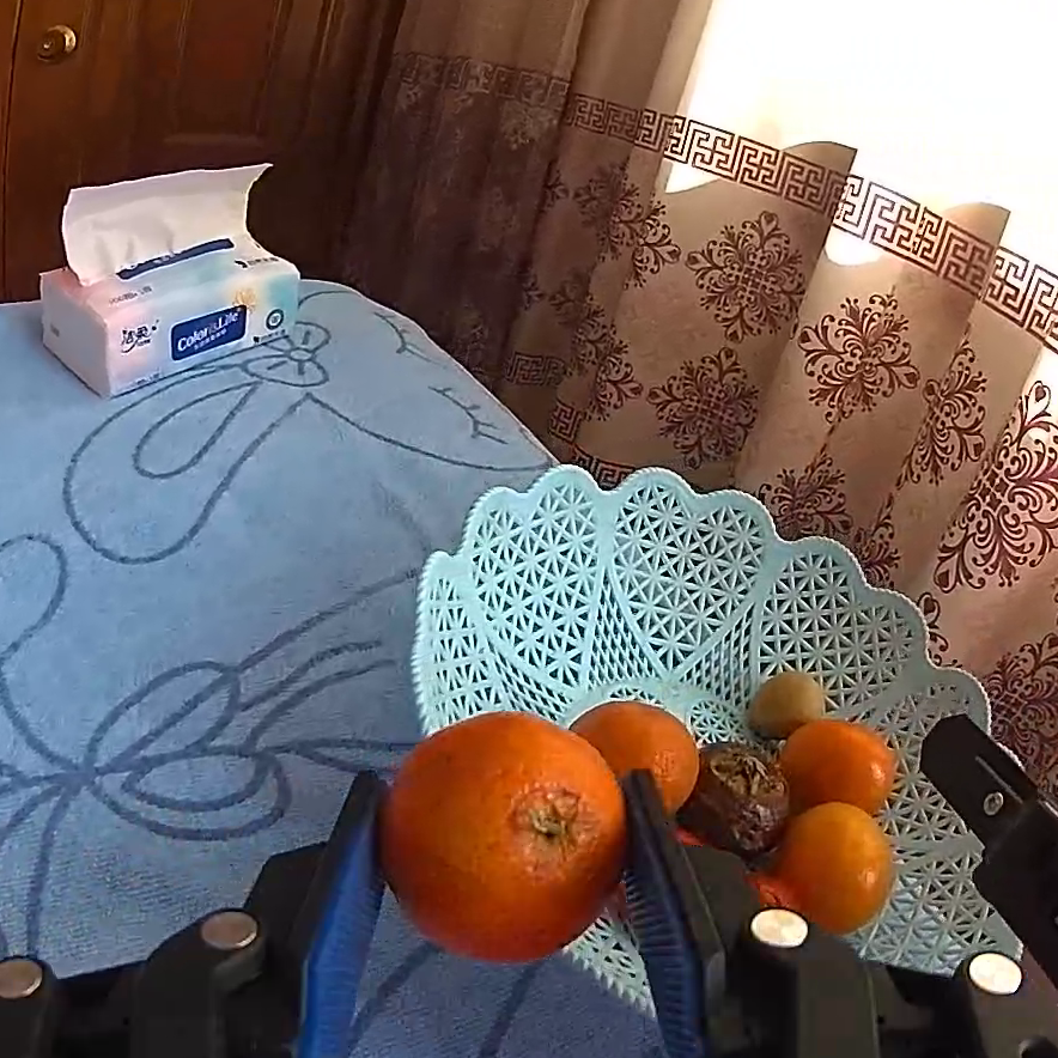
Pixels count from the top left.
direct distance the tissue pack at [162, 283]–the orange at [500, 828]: 34.1cm.
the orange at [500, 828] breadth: 3.6cm.
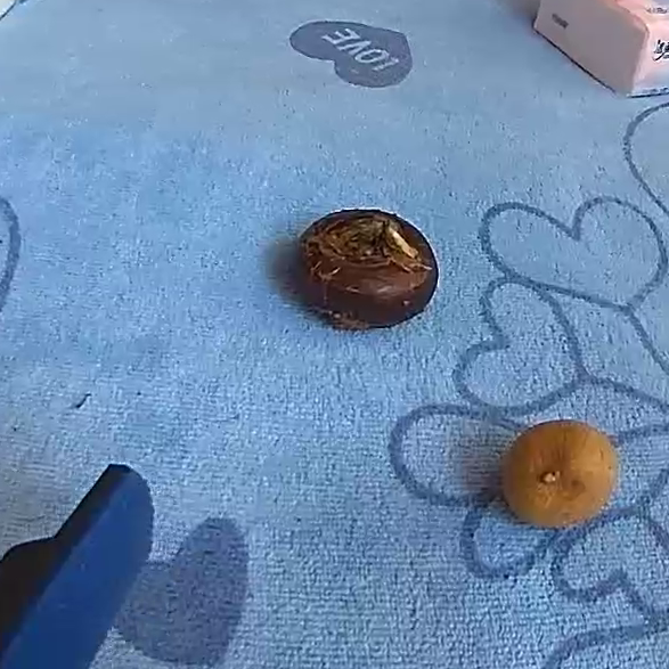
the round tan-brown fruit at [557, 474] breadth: 2.8cm.
